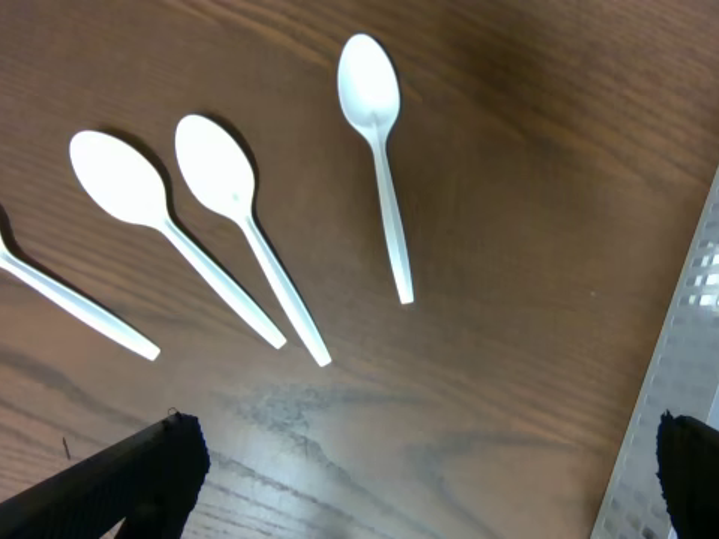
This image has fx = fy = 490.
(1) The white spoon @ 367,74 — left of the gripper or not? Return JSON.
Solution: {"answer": true}
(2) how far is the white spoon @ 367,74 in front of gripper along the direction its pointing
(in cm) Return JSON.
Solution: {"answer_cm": 25.6}
